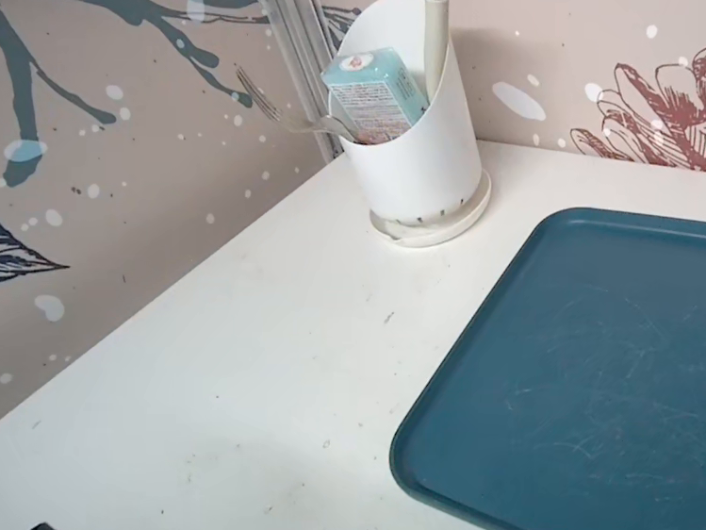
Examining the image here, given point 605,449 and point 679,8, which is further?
point 679,8

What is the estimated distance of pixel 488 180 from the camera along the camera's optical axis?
23.17 inches

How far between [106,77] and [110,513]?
375 millimetres

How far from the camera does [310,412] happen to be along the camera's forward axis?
47.7 centimetres

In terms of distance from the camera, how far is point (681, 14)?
18.55 inches

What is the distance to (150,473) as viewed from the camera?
0.492m

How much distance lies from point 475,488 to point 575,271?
0.596ft

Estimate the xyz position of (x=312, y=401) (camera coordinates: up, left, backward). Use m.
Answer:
(-0.088, 0.022, -0.485)

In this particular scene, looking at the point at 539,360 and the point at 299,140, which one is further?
the point at 299,140

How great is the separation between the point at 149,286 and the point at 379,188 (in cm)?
30.3

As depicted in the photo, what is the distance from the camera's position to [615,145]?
57.8 centimetres

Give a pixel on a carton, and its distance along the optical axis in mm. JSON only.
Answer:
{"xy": [373, 105], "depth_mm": 533}

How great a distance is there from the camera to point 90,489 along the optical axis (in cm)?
50.5

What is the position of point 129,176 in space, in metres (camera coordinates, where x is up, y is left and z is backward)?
(0.084, 0.204, -0.708)

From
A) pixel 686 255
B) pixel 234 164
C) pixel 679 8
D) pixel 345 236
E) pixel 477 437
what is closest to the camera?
pixel 477 437

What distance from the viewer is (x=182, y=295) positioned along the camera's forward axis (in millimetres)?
653

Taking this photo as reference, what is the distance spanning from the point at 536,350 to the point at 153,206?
0.452m

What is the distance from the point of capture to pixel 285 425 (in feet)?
1.568
